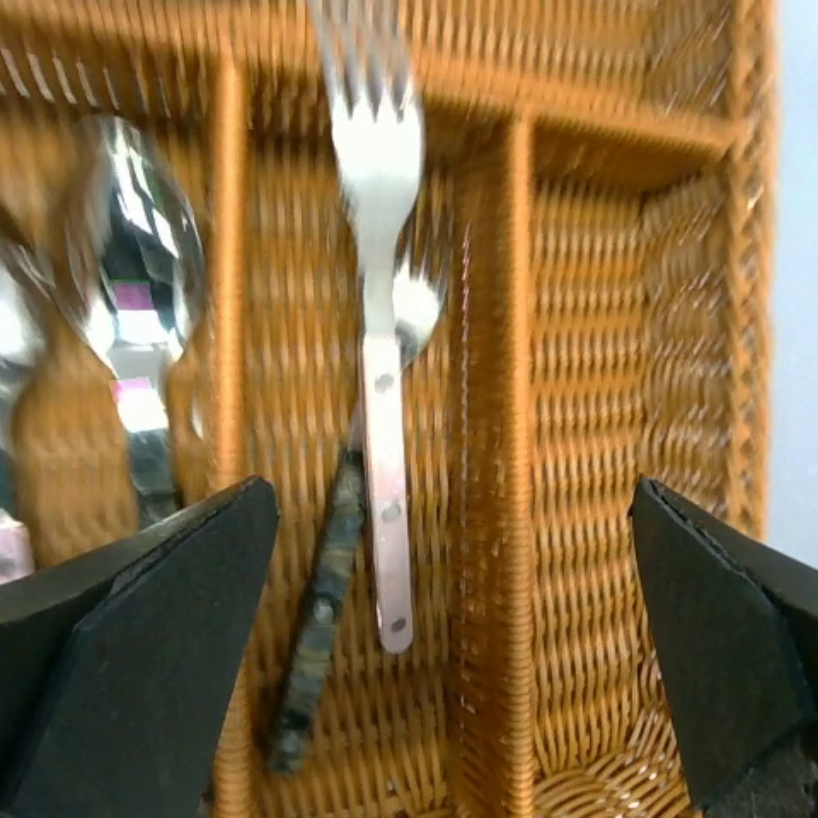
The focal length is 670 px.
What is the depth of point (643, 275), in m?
0.291
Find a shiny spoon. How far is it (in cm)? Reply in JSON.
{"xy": [133, 293], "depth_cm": 19.0}
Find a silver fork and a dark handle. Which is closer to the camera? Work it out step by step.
Silver fork: pixel (375, 115), depth: about 18.5 cm
Dark handle: pixel (334, 561), depth: about 23.0 cm
Depths: 18.5 < 23.0
Answer: silver fork
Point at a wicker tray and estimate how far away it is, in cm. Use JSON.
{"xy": [600, 128], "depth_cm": 21.4}
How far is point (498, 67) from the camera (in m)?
0.255
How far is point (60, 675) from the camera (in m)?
0.074
